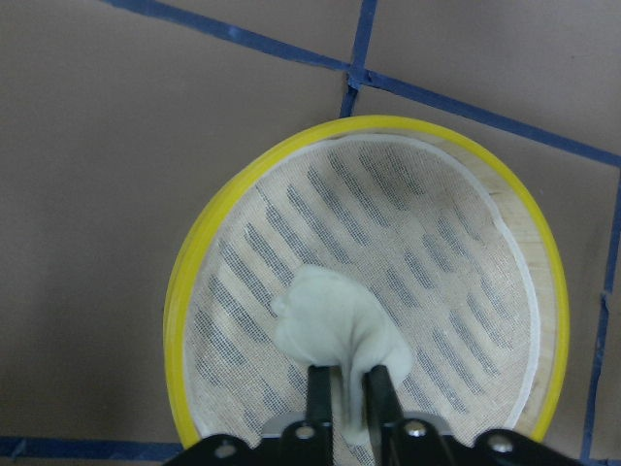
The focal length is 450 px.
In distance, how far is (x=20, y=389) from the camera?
0.224m

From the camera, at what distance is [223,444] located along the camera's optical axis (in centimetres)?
10.6

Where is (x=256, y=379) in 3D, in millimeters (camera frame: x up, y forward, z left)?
(-72, 223, 28)

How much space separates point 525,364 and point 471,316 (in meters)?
0.041

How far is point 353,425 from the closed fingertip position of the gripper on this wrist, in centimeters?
1.1

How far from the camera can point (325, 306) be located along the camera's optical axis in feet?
0.614

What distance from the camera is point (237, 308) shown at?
224 millimetres

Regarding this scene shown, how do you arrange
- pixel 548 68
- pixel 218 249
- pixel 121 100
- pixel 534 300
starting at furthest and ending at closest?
pixel 548 68, pixel 534 300, pixel 121 100, pixel 218 249

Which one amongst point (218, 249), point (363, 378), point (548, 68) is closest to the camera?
point (363, 378)

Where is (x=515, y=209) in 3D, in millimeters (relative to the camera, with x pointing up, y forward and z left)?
(15, 262, -118)

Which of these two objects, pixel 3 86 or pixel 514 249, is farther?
pixel 514 249

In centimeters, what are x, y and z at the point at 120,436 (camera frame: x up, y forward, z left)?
(-10.7, 23.9, 10.2)

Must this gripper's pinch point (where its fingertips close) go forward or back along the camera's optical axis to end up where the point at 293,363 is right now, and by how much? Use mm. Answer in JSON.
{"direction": "forward", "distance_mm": 58}

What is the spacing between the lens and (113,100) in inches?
9.41

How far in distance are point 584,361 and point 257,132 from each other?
11.73 inches

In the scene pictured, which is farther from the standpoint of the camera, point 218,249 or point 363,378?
point 218,249

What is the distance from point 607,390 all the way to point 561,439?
57 mm

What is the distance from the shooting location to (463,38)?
309mm

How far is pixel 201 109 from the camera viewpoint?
25.3cm

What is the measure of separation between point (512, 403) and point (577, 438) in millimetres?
123

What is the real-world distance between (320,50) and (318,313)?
0.170m

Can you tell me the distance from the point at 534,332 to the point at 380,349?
0.508 ft

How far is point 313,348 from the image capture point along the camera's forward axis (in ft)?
0.601

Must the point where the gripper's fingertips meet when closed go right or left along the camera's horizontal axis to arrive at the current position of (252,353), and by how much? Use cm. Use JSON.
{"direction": "left", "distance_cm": 4.3}

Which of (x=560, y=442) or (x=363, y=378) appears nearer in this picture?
(x=363, y=378)

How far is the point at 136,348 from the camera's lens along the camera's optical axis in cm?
24.2

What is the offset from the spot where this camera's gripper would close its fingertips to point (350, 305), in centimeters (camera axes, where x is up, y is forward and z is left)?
(2.8, 2.5, -0.3)
